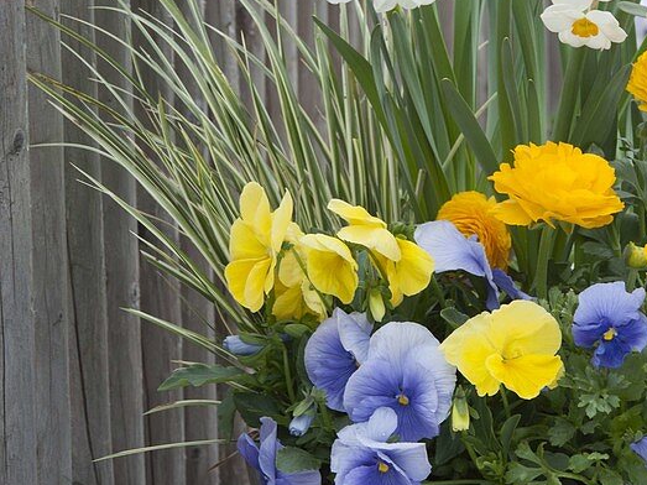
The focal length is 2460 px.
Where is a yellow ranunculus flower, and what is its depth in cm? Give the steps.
Position in the image: (557, 187)
Opposite edges: (490, 180), (614, 192)
Apparent size = √((614 − 490)² + (192 − 180)²) = 125 px
Physical size ≈ 7.8 cm
Distance = focal length × physical size ÷ apparent size = 2460 × 7.8 ÷ 125 = 153.5 cm
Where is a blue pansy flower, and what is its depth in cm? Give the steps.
Position in the image: (403, 380)
Opposite edges: (392, 321), (413, 438)
Apparent size = √((413 − 392)² + (438 − 321)²) = 119 px
Physical size ≈ 7.6 cm
Distance = focal length × physical size ÷ apparent size = 2460 × 7.6 ÷ 119 = 157.1 cm
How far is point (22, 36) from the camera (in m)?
1.753
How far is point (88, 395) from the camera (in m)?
1.875
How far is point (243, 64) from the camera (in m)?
2.158
